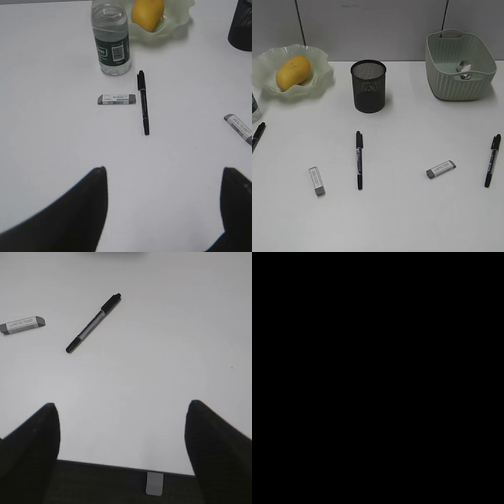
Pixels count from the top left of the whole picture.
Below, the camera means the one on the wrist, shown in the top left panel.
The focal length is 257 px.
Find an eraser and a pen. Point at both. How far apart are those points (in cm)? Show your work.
Eraser: pixel (115, 99), depth ≈ 44.1 cm
Pen: pixel (143, 101), depth ≈ 44.1 cm
Offset in the image plane ≈ 4.9 cm
Depth offset = 44.1 - 44.1 = 0.0 cm
Straight-line distance = sqrt(offset in the image plane^2 + depth offset^2) = sqrt(4.9^2 + 0.0^2) = 4.9 cm
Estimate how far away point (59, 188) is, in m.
0.355
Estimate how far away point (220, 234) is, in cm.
32.7
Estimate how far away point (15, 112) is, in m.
0.432
